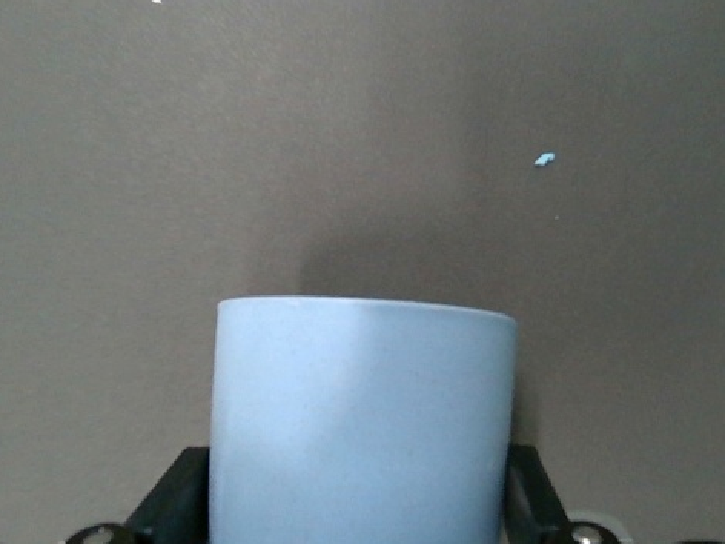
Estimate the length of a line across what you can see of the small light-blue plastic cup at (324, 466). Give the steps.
Physical size ≈ 6.7 cm
Edges: (210, 462), (502, 474)
Size in pixels = √((502 - 210)² + (474 - 462)²) = 292 px
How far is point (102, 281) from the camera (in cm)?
20.2
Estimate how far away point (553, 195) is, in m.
0.207
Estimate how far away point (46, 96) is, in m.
0.208
